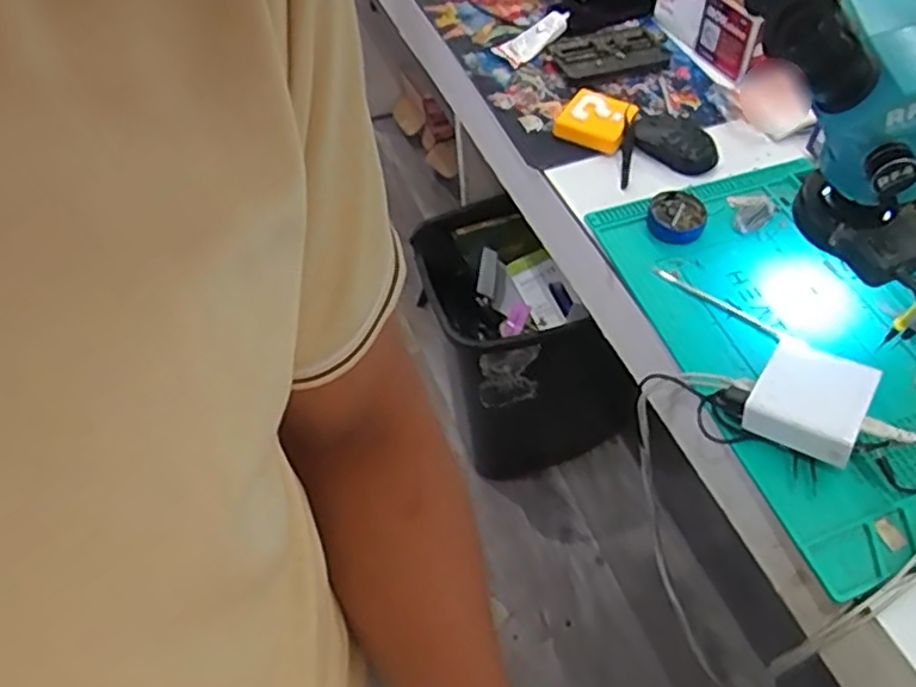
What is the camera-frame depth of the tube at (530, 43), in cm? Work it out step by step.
Edge pixels: (499, 57), (569, 14)
Physical size across the view ≈ 11.0 cm
Apparent size = √((569 − 499)² + (57 − 14)²) = 82 px
Focal length ≈ 710 px
Depth = focal length × physical size ÷ apparent size = 710 × 11.0 ÷ 82 = 95.2 cm
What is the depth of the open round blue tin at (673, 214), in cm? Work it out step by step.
Edge pixels: (646, 217), (707, 217)
Physical size across the view ≈ 6.6 cm
Apparent size = 707 − 646 = 61 px
Depth = focal length × physical size ÷ apparent size = 710 × 6.6 ÷ 61 = 76.8 cm
